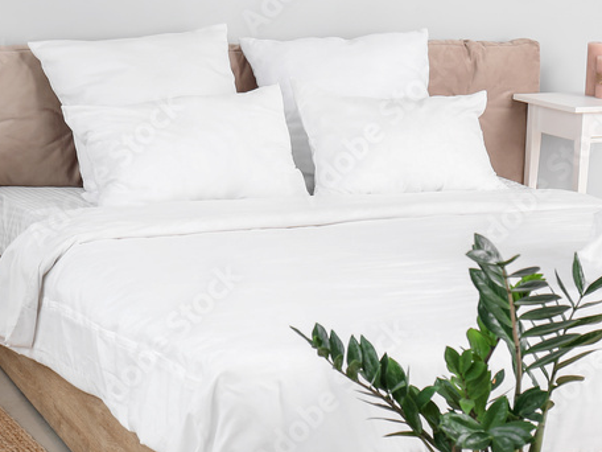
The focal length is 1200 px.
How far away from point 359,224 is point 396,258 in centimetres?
42

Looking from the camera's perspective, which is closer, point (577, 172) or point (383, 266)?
point (383, 266)

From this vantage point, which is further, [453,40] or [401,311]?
[453,40]

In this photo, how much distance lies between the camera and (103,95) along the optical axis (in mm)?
3540

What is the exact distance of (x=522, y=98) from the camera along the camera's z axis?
4.26 metres

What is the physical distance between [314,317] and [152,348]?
1.03 ft

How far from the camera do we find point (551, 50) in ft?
14.7

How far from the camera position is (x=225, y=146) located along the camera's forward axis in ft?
11.1

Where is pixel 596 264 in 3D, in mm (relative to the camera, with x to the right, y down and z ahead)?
(605, 79, 2521)

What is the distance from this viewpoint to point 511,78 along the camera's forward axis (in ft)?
14.1

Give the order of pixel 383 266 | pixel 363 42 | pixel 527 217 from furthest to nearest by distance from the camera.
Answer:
pixel 363 42 > pixel 527 217 > pixel 383 266

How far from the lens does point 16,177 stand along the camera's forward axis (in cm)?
372

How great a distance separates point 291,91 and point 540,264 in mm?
1321

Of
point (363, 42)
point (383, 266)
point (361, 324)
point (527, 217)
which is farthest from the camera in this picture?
point (363, 42)

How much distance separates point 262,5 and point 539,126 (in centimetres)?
106

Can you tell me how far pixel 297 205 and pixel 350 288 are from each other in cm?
81

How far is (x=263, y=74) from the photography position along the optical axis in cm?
386

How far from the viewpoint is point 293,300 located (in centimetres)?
237

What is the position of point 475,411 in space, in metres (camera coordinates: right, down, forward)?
(0.24, 0.26, 1.72)

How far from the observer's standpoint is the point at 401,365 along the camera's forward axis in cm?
211

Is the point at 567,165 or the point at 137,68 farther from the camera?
the point at 567,165

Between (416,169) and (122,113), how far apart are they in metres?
0.87

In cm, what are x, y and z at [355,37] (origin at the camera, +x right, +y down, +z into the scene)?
(19, -66, 418)
